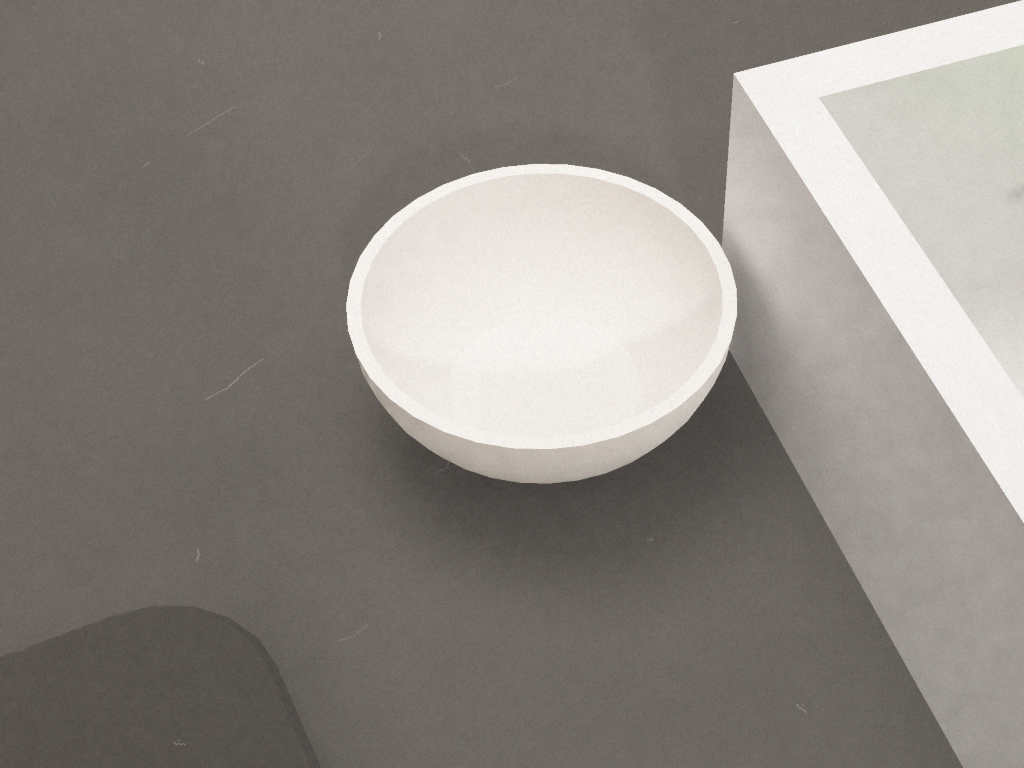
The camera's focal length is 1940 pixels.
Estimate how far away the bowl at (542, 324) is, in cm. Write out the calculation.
True size ~ 8.0 cm
Opposite edges: (348, 324), (734, 324)
Size in the image = 734 - 348 = 386 px
Depth = focal length * true size / size in the image = 1940 * 8.0 / 386 = 40.2 cm
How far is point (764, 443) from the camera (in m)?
0.422
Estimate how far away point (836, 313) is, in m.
0.369
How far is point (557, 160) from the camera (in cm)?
48.3
